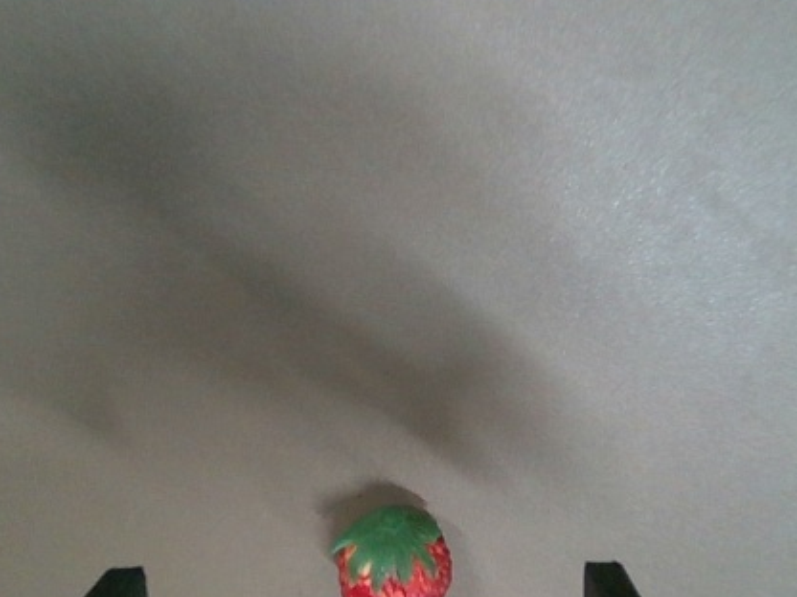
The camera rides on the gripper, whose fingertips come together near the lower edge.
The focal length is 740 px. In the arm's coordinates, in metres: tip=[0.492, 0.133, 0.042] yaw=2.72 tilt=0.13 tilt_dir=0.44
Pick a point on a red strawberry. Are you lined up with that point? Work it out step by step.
Red strawberry: pixel (393, 555)
Going straight down, the gripper lands at: (390, 490)
Gap right in the picture: about 0.002 m
Gap up in the picture: about -0.014 m
Picture right, in the arm's axes = (cos(yaw), sin(yaw)) = (cos(2.72), sin(2.72)) = (-0.912, 0.409)
Picture up, in the arm's axes = (-sin(yaw), cos(yaw)) = (-0.409, -0.912)
Move = gap right * picture right + gap up * picture up = 0.002 * (-0.912, 0.409) + (-0.014) * (-0.409, -0.912) = (0.004, 0.014) m
Target = tip + move = (0.492, 0.133) + (0.004, 0.014) = (0.496, 0.147) m
Distance to move = sqrt(0.004^2 + 0.014^2) = 0.015 m
Lined up (within 0.02 m)? 0.015 < 0.02, so yes
